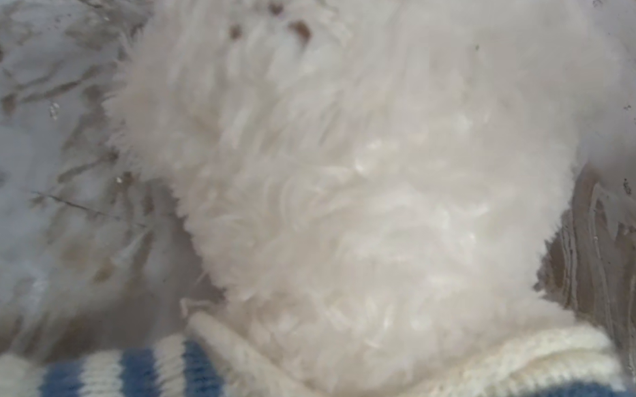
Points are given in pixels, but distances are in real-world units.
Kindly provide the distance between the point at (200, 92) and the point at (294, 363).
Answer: 2.0 in.
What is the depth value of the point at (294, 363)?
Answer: 3.4 in.
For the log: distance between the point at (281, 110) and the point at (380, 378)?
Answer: 2.0 in.
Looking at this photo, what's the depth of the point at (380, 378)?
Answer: 3.3 in.
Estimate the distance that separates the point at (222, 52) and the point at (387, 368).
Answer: 2.4 in.
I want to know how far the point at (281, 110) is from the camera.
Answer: 3.4 in.
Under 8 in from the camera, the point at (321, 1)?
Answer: Yep.
